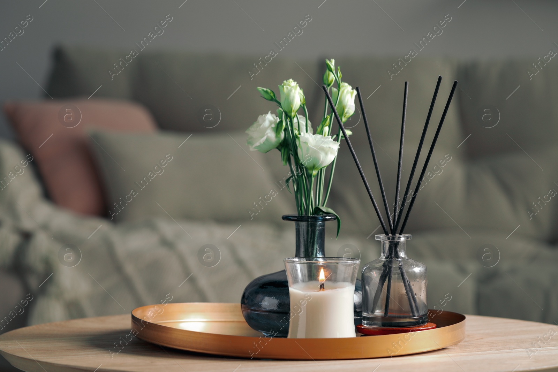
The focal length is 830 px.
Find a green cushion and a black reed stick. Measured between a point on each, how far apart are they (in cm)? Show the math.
Green cushion: at (189, 178), depth ~ 187.6 cm
Black reed stick: at (418, 155), depth ~ 97.1 cm
Difference across the image ~ 36.5 cm
Depth difference = 187.6 - 97.1 = 90.5 cm
Total distance = sqrt(difference across the image**2 + depth difference**2) = sqrt(36.5**2 + 90.5**2) = 97.6 cm
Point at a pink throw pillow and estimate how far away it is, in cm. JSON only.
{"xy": [72, 144], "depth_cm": 191.0}
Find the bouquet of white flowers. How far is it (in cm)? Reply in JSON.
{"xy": [303, 139], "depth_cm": 96.5}
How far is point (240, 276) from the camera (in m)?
1.583
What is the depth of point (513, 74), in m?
2.103
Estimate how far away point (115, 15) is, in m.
2.479
